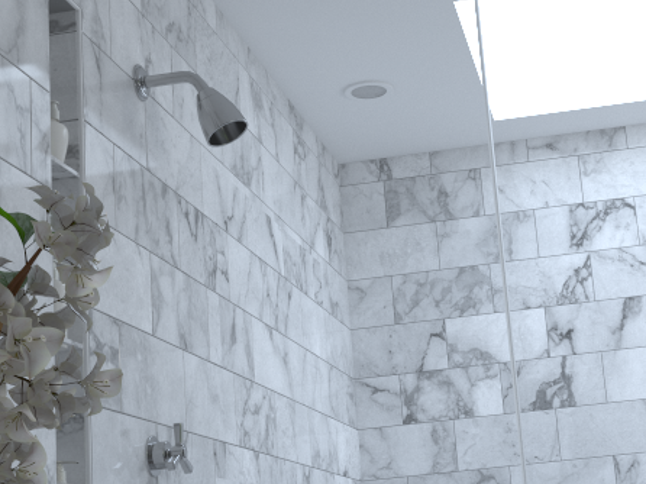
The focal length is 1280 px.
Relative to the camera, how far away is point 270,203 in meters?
6.36

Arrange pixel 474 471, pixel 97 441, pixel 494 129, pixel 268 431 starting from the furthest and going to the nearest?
pixel 494 129 > pixel 474 471 > pixel 268 431 > pixel 97 441

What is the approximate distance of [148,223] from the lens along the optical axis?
18.7 ft

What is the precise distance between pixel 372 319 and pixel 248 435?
1364 mm

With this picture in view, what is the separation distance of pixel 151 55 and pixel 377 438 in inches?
83.8

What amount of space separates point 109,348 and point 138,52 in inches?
62.4

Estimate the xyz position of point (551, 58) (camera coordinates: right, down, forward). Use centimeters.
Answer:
(123, -99, 687)

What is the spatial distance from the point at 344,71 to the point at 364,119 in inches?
12.5

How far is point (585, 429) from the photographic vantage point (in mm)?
5912

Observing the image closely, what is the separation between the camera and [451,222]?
6777 mm

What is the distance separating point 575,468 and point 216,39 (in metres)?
2.76

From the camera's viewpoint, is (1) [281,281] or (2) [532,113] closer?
(1) [281,281]

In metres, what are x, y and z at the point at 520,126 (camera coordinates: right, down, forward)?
(1.06, -0.62, 6.81)

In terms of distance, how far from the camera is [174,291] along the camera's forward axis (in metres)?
5.60

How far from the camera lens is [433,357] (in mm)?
6407

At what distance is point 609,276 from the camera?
20.7 ft

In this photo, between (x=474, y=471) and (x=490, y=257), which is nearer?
(x=474, y=471)

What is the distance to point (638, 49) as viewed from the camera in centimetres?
672

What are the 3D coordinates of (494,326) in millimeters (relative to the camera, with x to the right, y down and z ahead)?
(859, 424, 6377)

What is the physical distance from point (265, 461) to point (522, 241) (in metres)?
1.91

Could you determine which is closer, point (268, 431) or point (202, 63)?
point (268, 431)

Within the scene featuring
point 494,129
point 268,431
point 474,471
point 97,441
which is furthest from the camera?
point 494,129

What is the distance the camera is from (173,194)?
587 cm
